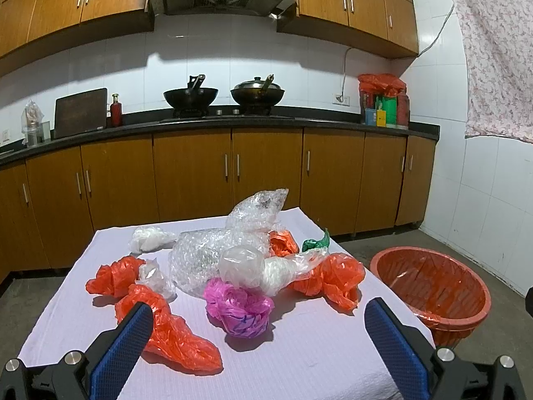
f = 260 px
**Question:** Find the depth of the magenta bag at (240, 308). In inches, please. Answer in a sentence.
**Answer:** The distance between the lens and the magenta bag at (240, 308) is 10.7 in.

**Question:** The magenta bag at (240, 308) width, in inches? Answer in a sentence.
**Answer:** The real-world width of the magenta bag at (240, 308) is close to 2.2 in.

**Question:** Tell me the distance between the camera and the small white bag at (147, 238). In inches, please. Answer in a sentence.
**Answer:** The small white bag at (147, 238) appears at a camera distance of 19.5 in.

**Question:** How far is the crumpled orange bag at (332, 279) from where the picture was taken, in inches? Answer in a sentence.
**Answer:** In camera coordinates, the crumpled orange bag at (332, 279) has a depth of 13.9 in.

